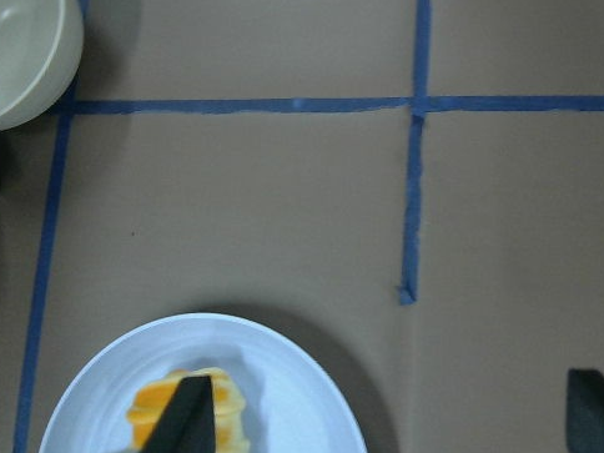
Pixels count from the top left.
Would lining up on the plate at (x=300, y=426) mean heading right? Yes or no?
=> No
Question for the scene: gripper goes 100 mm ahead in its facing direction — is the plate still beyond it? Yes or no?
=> Yes
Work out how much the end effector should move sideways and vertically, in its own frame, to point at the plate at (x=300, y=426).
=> Left by 38 mm, then down by 104 mm
